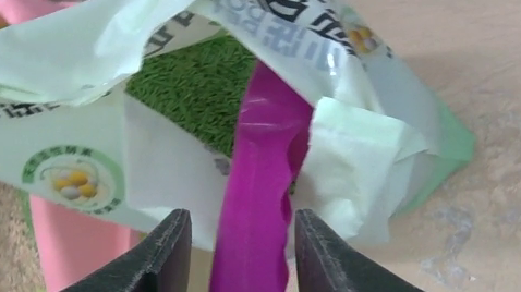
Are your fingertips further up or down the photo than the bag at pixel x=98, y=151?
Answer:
Down
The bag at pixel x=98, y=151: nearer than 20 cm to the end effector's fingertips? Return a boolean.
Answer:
True
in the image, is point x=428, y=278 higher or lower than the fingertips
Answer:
Lower
